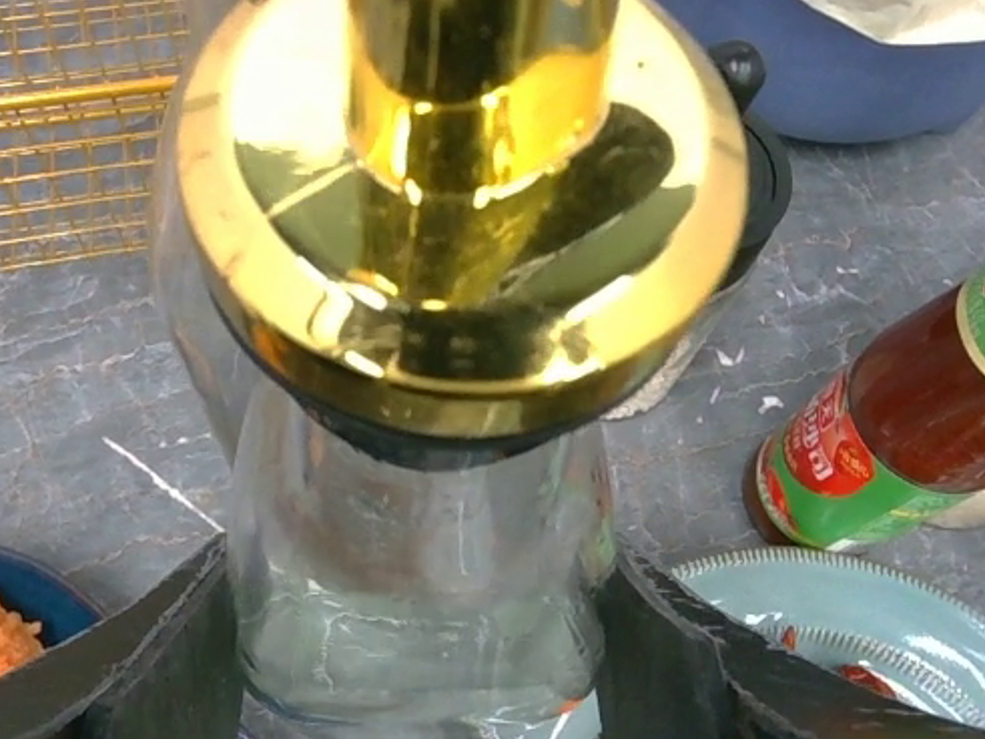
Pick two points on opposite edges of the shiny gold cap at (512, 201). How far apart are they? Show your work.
Physical span ≈ 5.1 cm
Edges: (185, 201), (745, 201)
Span in the image = 745 - 185 = 560 px
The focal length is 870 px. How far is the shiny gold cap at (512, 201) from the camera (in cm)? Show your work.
Distance = focal length × physical span / span in the image = 870 × 5.1 / 560 = 7.9 cm
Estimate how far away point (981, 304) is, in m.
0.20
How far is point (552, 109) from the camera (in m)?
0.07
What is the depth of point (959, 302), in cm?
21.3
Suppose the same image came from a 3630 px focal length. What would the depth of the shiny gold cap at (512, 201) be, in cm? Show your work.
Distance = focal length × physical span / span in the image = 3630 × 5.1 / 560 = 33.1 cm
